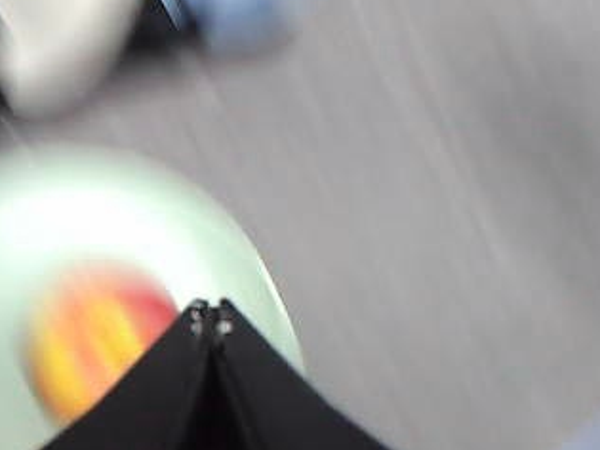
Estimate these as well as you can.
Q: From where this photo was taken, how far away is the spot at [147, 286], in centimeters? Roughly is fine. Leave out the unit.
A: 39
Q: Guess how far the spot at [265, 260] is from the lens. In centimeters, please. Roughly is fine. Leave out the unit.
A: 50
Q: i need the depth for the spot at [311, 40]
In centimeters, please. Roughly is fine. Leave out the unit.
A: 62
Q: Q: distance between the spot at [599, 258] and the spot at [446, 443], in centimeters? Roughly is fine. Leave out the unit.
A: 18
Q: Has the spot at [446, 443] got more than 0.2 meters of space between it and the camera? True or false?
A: True.
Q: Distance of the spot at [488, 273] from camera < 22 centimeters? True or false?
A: False.
